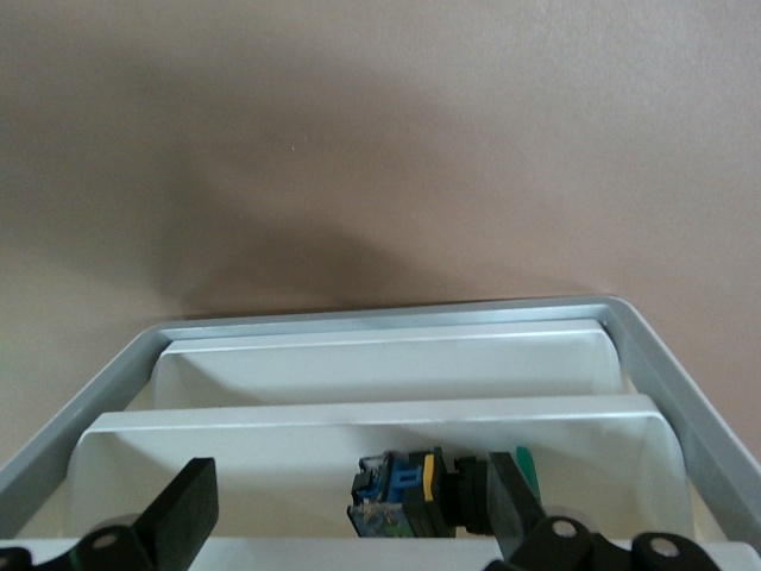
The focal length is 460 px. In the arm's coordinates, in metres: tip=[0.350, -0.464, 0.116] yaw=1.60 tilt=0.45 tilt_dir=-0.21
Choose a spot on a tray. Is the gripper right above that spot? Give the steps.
Tray: pixel (357, 426)
Going straight down, the gripper lands at: (355, 464)
Error right in the picture ≈ -0.004 m
Error up in the picture ≈ -0.011 m, ignoring height (the point only appears above the landing spot because of the viewpoint)
Picture right, in the arm's axes = (cos(yaw), sin(yaw)) = (cos(1.60), sin(1.60)) = (-0.029, 1.000)
Picture up, in the arm's axes = (-sin(yaw), cos(yaw)) = (-1.000, -0.029)
Move = error right · picture right + error up · picture up = -0.004 · (-0.029, 1.000) + (-0.011) · (-1.000, -0.029) = (0.011, -0.004) m
New position = tip + move = (0.350, -0.464) + (0.011, -0.004) = (0.361, -0.468) m
Distance to move = √(0.011² + (-0.004)²) = 0.012 m
Lined up (within 0.02 m)? 0.012 < 0.02, so yes
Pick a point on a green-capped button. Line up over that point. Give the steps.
Green-capped button: pixel (428, 491)
Going straight down, the gripper lands at: (355, 464)
Error right in the picture ≈ 0.026 m
Error up in the picture ≈ -0.022 m
Picture right, in the arm's axes = (cos(yaw), sin(yaw)) = (cos(1.60), sin(1.60)) = (-0.029, 1.000)
Picture up, in the arm's axes = (-sin(yaw), cos(yaw)) = (-1.000, -0.029)
Move = error right · picture right + error up · picture up = 0.026 · (-0.029, 1.000) + (-0.022) · (-1.000, -0.029) = (0.021, 0.027) m
New position = tip + move = (0.350, -0.464) + (0.021, 0.027) = (0.371, -0.437) m
Distance to move = √(0.021² + 0.027²) = 0.034 m
Lined up already (within 0.02 m)? 0.034 ≥ 0.02, so no
